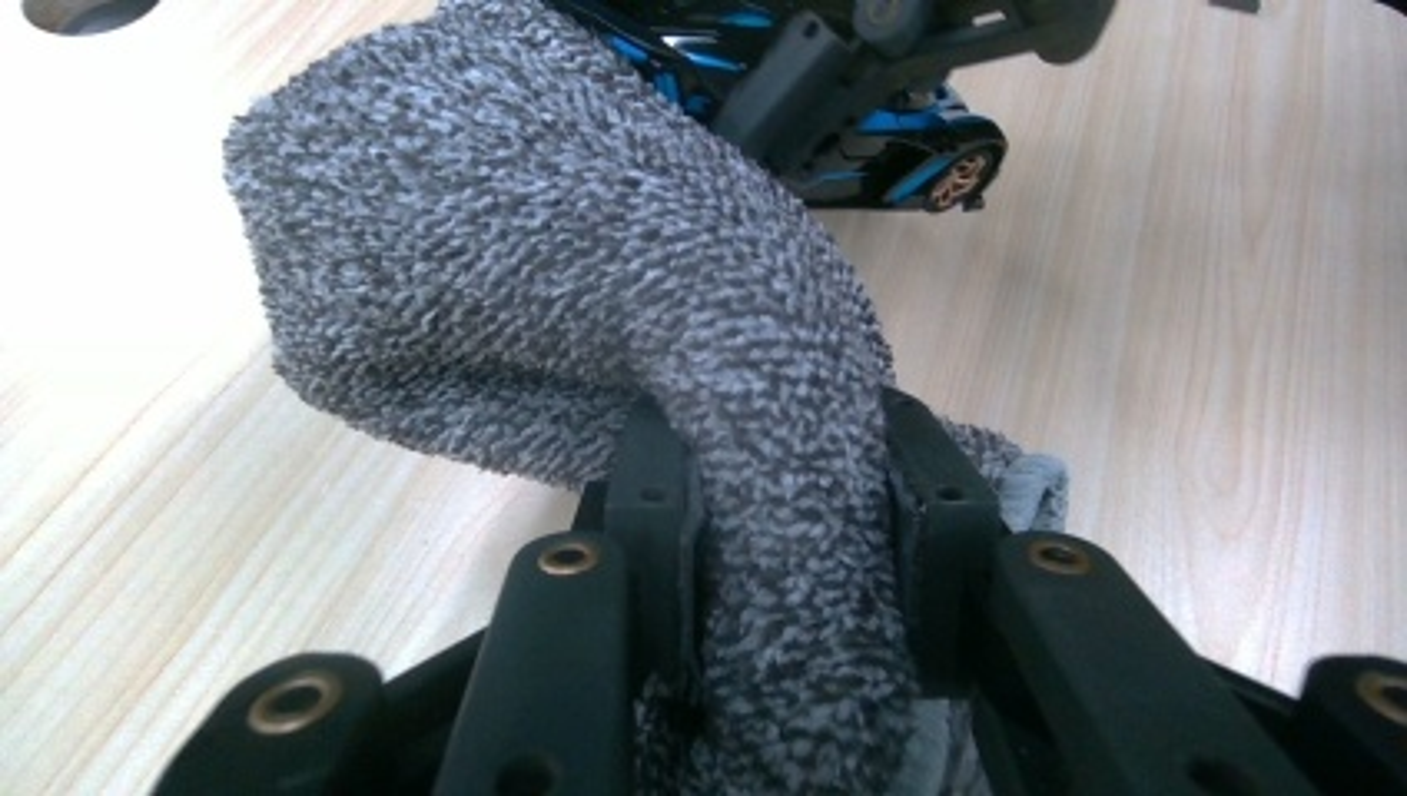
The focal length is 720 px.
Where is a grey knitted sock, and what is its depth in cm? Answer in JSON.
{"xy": [549, 283], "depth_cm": 8.5}
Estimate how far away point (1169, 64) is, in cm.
30.3
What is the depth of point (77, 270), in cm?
22.4
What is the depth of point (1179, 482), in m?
0.214
